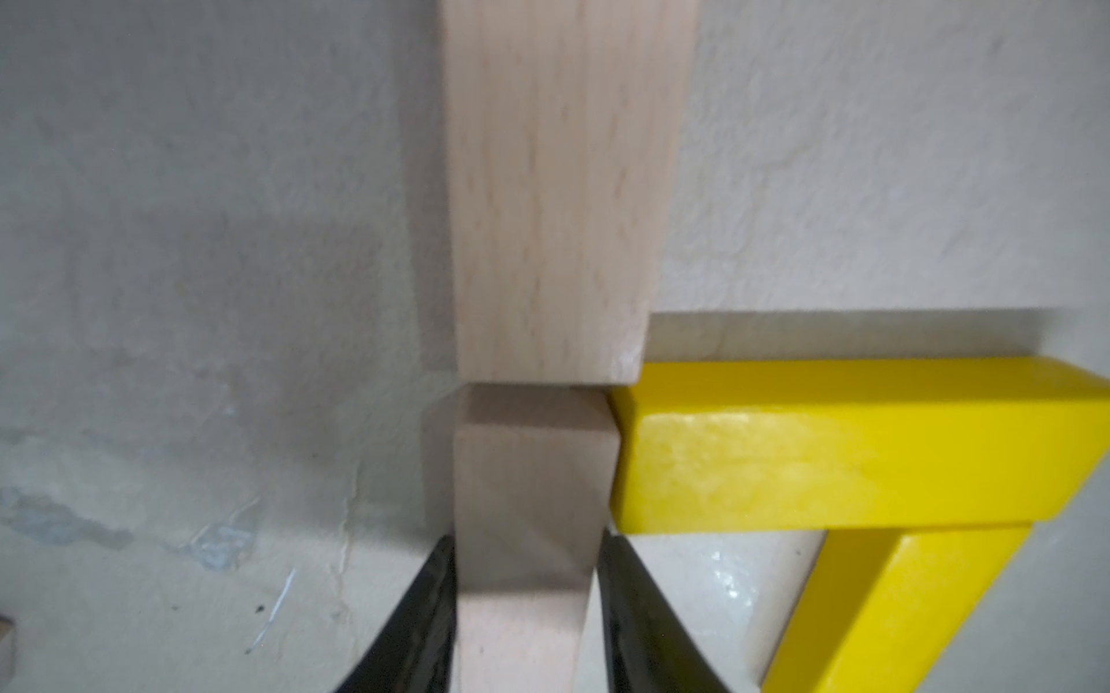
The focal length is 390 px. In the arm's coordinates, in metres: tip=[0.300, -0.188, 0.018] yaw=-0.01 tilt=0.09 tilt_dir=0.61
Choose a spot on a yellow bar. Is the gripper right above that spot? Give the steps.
Yellow bar: at (842, 457)
Where the gripper would land: (542, 557)
Offset right in the image ≈ 0.054 m
Offset up in the image ≈ 0.038 m
Image right, in the arm's axes = (cos(yaw), sin(yaw)) = (cos(-0.01), sin(-0.01)) = (1.000, -0.010)
Image up, in the arm's axes = (-sin(yaw), cos(yaw)) = (0.010, 1.000)
Move = offset right × image right + offset up × image up = 0.054 × (1.000, -0.010) + 0.038 × (0.010, 1.000) = (0.054, 0.037) m
Goal = tip + move = (0.300, -0.188) + (0.054, 0.037) = (0.354, -0.151) m
Length of the move = √(0.054² + 0.037²) = 0.065 m
Lined up (within 0.02 m)? 0.065 ≥ 0.02, so no
